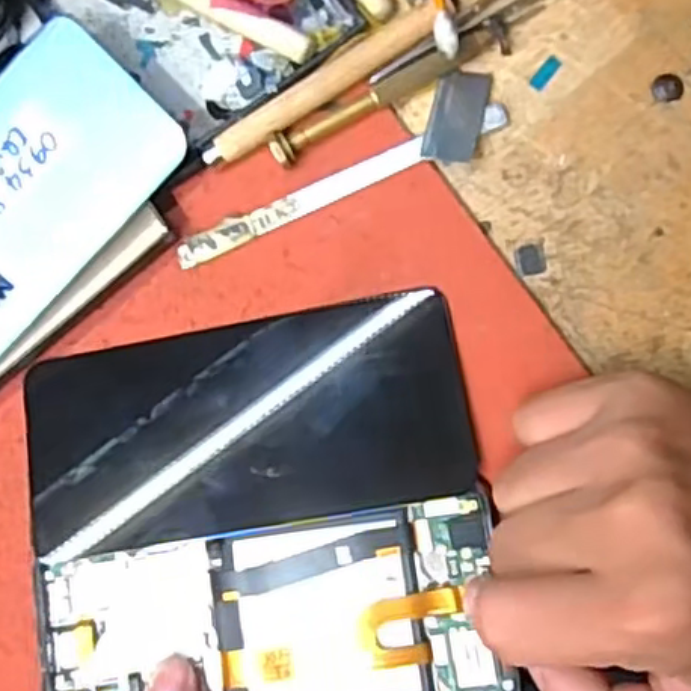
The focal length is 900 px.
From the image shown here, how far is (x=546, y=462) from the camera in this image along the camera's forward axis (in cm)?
27.9

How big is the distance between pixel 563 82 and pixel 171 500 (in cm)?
49.3

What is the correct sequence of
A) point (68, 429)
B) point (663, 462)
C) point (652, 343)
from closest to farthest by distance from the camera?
point (663, 462), point (652, 343), point (68, 429)

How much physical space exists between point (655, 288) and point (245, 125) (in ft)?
0.52

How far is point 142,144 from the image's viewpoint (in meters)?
0.32

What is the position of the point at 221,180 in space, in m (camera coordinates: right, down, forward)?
(-0.047, -0.063, 0.336)

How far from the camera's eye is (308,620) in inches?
12.95

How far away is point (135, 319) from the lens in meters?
0.34

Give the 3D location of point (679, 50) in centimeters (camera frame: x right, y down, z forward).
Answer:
(12.2, -10.8, 31.9)

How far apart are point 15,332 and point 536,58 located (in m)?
0.22

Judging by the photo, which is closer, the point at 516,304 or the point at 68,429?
the point at 516,304

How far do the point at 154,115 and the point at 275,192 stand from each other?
0.05 metres

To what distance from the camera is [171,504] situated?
2.333ft

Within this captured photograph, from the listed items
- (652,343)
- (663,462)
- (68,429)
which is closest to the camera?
(663,462)

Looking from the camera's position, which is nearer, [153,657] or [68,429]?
[153,657]

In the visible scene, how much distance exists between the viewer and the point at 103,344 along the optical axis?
33.6cm

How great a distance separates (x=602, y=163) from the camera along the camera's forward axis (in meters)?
0.32

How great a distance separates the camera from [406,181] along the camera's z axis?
0.32 meters

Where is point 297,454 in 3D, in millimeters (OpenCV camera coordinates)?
(-37, 84, 719)

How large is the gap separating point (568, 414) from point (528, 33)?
143 mm

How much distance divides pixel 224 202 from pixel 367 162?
2.20 inches

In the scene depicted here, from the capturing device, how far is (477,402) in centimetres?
31.4
